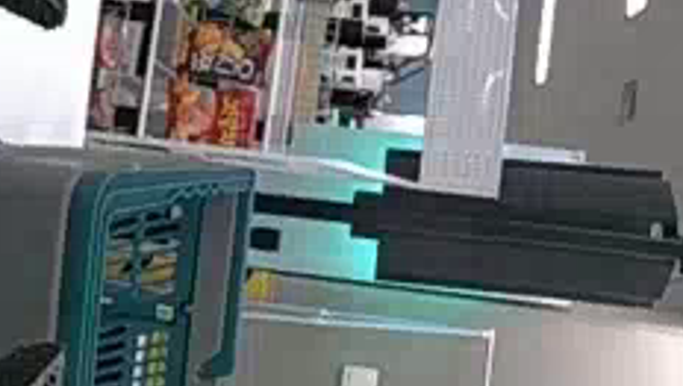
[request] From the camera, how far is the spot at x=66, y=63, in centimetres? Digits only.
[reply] 68.5
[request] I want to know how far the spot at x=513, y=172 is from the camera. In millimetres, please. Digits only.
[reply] 1642
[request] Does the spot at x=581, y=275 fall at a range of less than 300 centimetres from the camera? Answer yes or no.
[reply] Yes
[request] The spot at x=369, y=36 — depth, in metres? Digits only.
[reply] 7.101
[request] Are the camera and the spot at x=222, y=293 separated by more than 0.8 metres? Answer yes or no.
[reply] No
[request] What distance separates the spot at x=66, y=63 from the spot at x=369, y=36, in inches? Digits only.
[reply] 261.4
